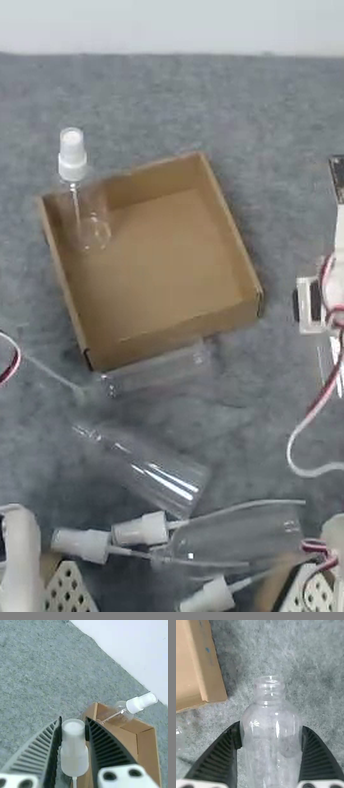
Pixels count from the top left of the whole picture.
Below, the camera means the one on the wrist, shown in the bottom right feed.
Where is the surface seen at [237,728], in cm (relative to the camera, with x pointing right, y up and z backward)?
(-1.7, -1.8, -12.7)

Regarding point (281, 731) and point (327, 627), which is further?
point (327, 627)

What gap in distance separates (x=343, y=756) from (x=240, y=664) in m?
0.16

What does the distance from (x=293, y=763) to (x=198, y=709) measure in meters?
0.13

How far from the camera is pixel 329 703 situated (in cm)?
19.3

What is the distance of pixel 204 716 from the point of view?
206 millimetres

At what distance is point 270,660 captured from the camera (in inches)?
7.84

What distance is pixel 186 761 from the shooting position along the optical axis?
0.686 ft

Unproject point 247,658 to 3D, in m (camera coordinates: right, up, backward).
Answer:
(-0.014, 0.052, -0.201)

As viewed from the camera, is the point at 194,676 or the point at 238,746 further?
the point at 194,676

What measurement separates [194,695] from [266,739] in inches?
4.68

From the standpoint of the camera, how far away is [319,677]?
0.638ft

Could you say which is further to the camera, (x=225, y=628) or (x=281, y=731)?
(x=225, y=628)

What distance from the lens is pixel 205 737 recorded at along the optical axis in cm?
20.6

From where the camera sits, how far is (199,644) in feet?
0.51

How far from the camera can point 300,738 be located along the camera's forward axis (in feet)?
0.42

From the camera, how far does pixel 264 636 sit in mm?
199

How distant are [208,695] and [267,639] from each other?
10.0 cm

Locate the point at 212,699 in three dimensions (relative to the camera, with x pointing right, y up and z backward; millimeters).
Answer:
(-42, 3, -152)

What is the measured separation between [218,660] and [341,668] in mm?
142

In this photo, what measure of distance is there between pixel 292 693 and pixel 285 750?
0.09 metres
